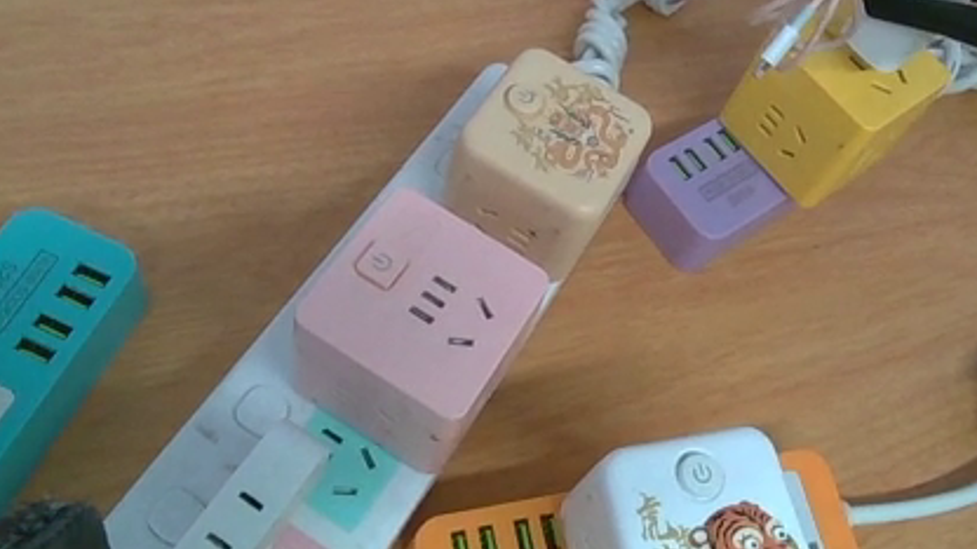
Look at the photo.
- Once the picture is given a quarter turn to the left, is the pink cube seen at (409, 327) positioned lower or higher than the white tiger cube seen at (686, 545)?
- Lower.
- If crop_x is updated from the pink cube seen at (409, 327)'s center x to the white tiger cube seen at (686, 545)'s center x, does the crop move toward the left or right?
- Right.
- Turn the image upside down: which of the white tiger cube seen at (686, 545) or the pink cube seen at (409, 327) would now appear lower?
- The pink cube.
